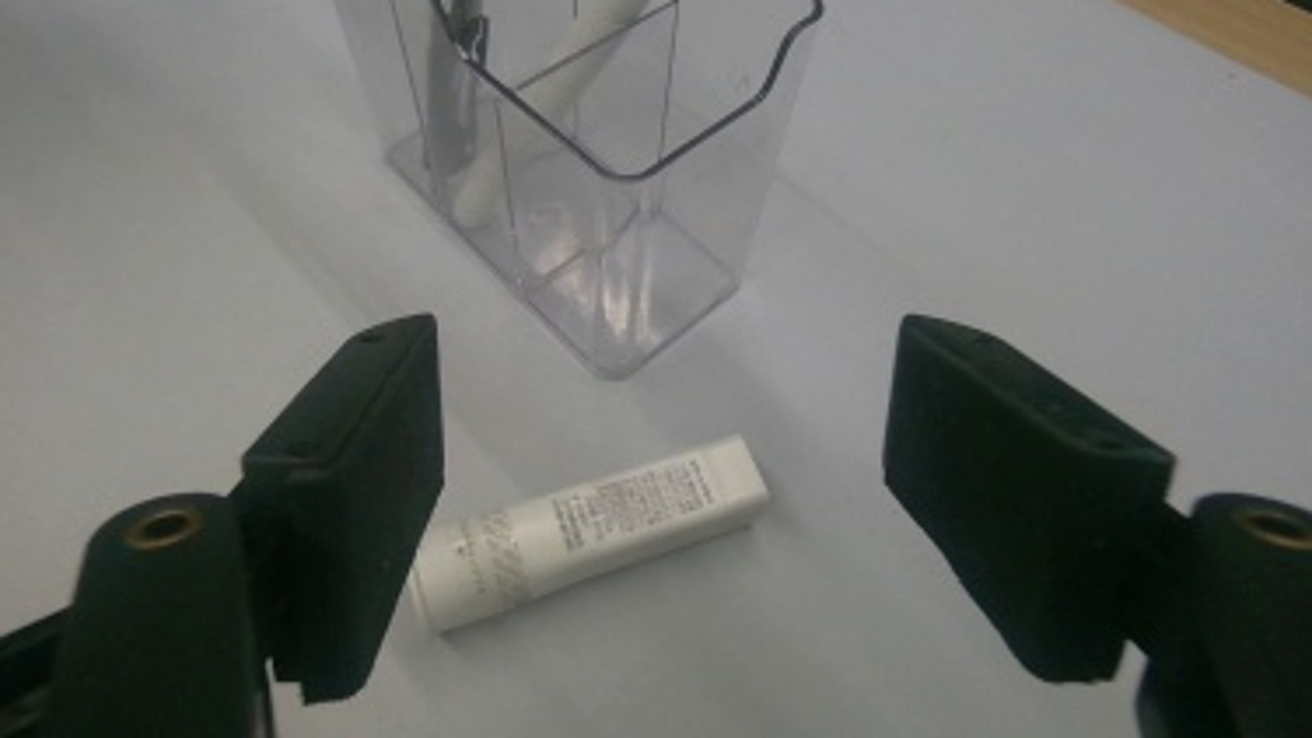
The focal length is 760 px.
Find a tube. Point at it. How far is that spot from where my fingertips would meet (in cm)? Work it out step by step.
Where the fingertips would meet: at (644, 376), depth ≈ 11.2 cm
Tube: at (593, 529), depth ≈ 18.0 cm
Forward = object depth − fingertip depth = 18.0 − 11.2 = 6.8 cm
Right of the fingertips ≈ -0.7 cm
Down from the fingertips ≈ 4.1 cm
Total distance = √(forward² + right² + down²) = √(6.8² + (-0.7)² + 4.1²) = 8.0 cm
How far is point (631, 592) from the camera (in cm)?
19.3
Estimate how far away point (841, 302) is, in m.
0.243
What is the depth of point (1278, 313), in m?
0.241
